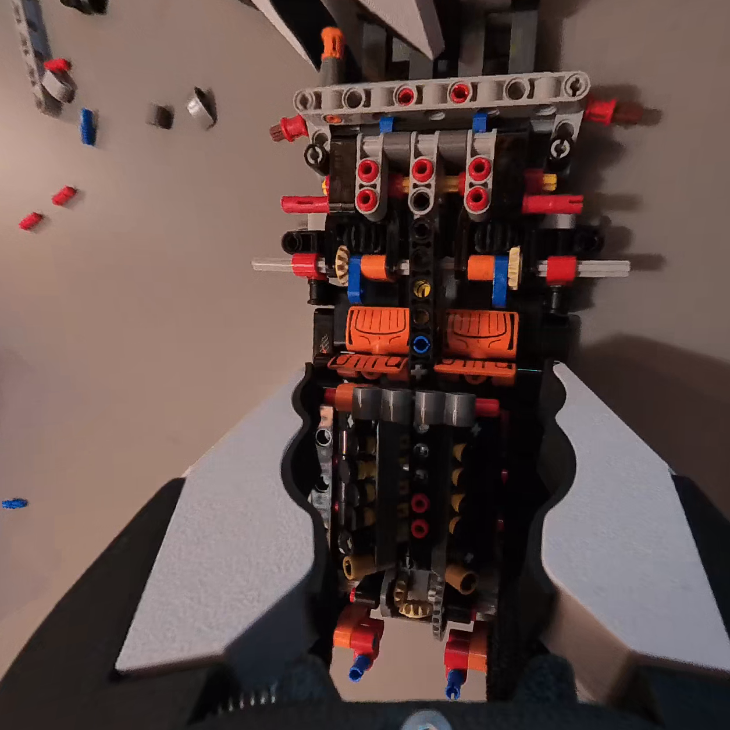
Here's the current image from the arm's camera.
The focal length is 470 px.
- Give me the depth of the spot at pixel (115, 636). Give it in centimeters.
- Roughly 6.5 centimeters from the viewpoint.
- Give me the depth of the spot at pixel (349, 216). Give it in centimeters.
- Roughly 15.3 centimeters from the viewpoint.
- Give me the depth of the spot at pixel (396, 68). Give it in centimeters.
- Roughly 16.5 centimeters from the viewpoint.
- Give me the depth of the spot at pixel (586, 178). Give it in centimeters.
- Roughly 15.1 centimeters from the viewpoint.
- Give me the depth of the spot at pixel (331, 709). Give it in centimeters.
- Roughly 4.9 centimeters from the viewpoint.
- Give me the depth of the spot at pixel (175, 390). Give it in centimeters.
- Roughly 25.1 centimeters from the viewpoint.
